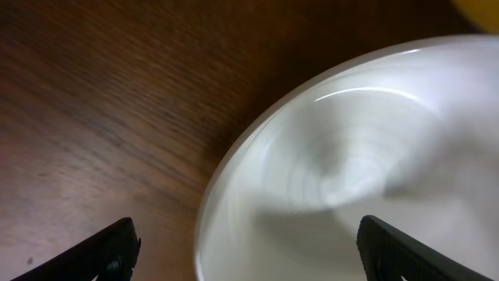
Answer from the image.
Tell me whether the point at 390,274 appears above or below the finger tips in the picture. Below.
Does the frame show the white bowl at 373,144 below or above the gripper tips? Above.
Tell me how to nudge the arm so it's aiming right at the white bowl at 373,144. 0.053 m to the right, 0.024 m up.
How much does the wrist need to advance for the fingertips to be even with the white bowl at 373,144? 0.026 m.
